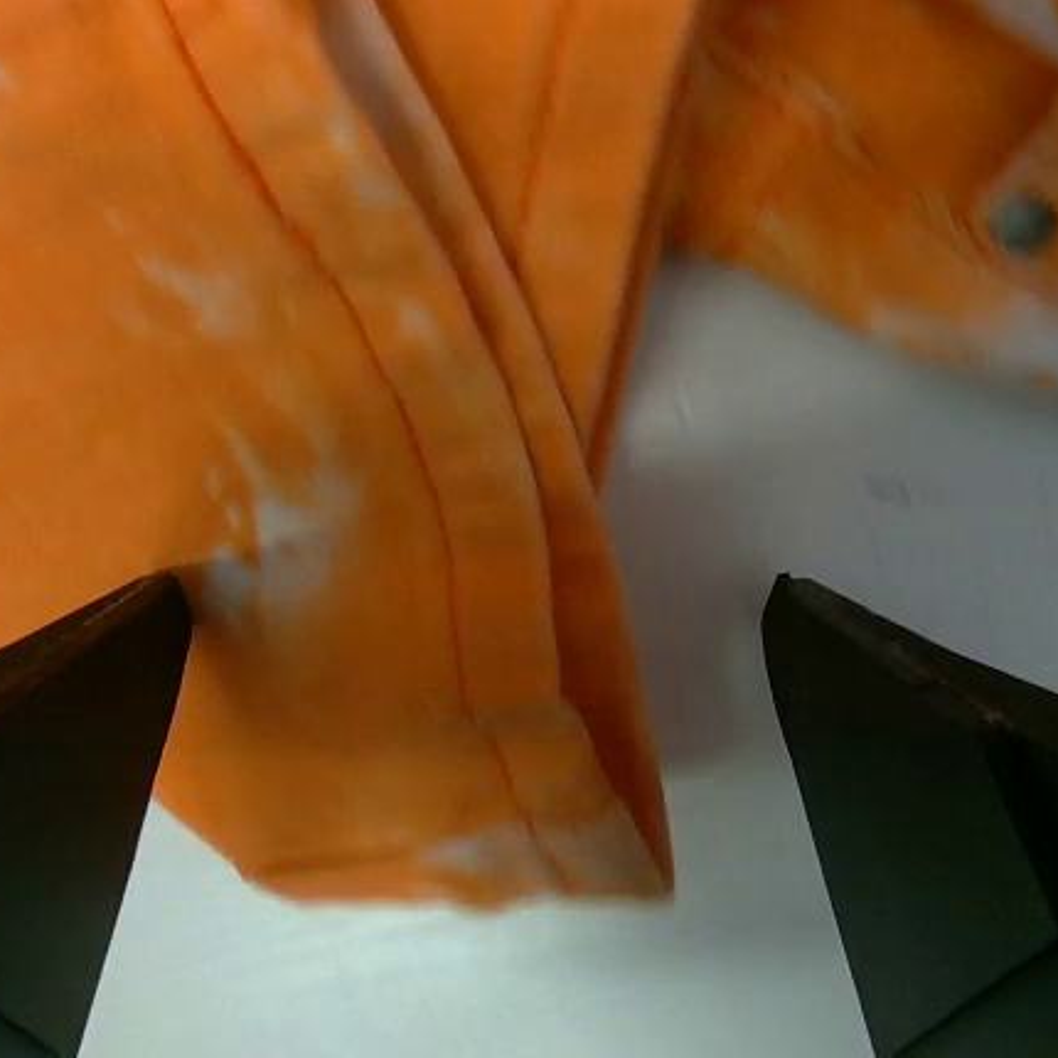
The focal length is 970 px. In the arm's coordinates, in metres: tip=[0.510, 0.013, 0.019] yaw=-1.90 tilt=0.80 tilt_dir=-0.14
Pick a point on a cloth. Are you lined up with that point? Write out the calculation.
Cloth: pixel (200, 227)
Spot straight below the gripper: (468, 599)
Offset right in the image ≈ -0.031 m
Offset up in the image ≈ 0.055 m
Image right, in the arm's axes = (cos(yaw), sin(yaw)) = (cos(-1.90), sin(-1.90)) = (-0.323, -0.946)
Image up, in the arm's axes = (-sin(yaw), cos(yaw)) = (0.946, -0.323)
Move = offset right × image right + offset up × image up = -0.031 × (-0.323, -0.946) + 0.055 × (0.946, -0.323) = (0.062, 0.012) m
Target = tip + move = (0.510, 0.013) + (0.062, 0.012) = (0.572, 0.025) m
Distance to move = √(0.062² + 0.012²) = 0.063 m
Lined up (within 0.02 m)? 0.063 ≥ 0.02, so no
